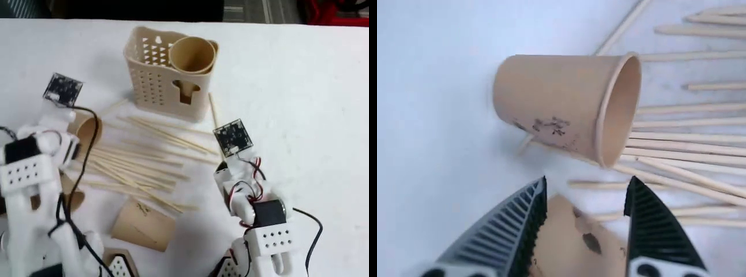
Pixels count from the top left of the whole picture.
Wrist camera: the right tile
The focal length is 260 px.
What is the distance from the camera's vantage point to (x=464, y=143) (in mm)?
250

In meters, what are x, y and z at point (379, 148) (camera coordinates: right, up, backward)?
(-0.198, -0.010, -0.284)

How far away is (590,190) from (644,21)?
0.139m

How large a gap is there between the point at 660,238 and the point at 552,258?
0.079 metres

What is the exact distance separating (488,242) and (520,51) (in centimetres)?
18.5

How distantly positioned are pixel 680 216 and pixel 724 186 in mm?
37

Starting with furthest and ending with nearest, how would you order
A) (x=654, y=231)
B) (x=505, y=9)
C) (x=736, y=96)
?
(x=505, y=9) → (x=736, y=96) → (x=654, y=231)

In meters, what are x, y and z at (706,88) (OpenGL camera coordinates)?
(0.103, 0.037, -0.186)

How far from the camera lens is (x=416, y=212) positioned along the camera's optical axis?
0.267m

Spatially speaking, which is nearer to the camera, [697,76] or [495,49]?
[697,76]

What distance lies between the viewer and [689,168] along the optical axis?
189 mm

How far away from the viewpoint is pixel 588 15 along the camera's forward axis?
0.704 ft

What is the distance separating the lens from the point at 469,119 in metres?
0.249

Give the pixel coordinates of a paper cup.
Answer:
[562, 106]

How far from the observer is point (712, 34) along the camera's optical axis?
0.186 m

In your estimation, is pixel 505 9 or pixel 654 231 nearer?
pixel 654 231

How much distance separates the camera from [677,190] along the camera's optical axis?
0.191 meters

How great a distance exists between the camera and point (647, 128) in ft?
0.647
